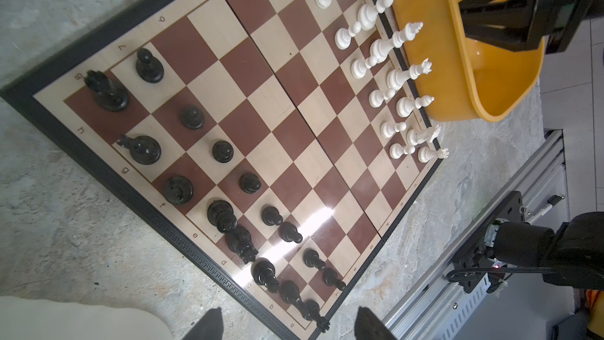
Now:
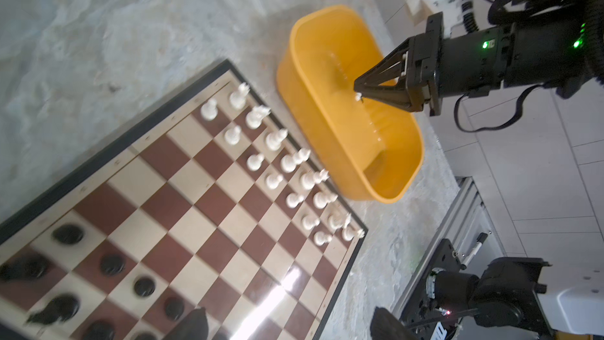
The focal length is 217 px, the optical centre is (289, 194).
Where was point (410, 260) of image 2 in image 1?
[474, 204]
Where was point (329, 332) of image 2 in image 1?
[384, 253]
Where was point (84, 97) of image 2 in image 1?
out of view
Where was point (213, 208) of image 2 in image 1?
[293, 84]
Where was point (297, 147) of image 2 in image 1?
[390, 33]
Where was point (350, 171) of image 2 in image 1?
[455, 72]
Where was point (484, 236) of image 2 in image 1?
[557, 199]
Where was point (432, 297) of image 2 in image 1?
[490, 245]
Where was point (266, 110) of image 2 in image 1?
out of view
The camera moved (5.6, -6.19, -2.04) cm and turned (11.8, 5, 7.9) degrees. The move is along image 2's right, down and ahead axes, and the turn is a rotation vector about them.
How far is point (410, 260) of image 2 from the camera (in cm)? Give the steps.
Same point in image 1: (474, 204)
Lens distortion: small
Without the rotation = (474, 204) rotated by (-11.8, -5, -7.9) degrees = (449, 224)
Parallax in x = 449 - 410 = 39 px
Pixels from centre = 449 - 289 = 160 px
Depth = (focal length * move right - pixels from centre * move ahead) / parallax = (217 * 5.6 - 160 * (-2.04)) / 39 = (1215.2 - (-326.4)) / 39 = 1541.6 / 39 = 39.5 cm
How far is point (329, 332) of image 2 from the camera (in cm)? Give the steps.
Same point in image 1: (384, 253)
Lens distortion: small, but non-square pixels can throw off triangulation
Depth ~ 29.2 cm
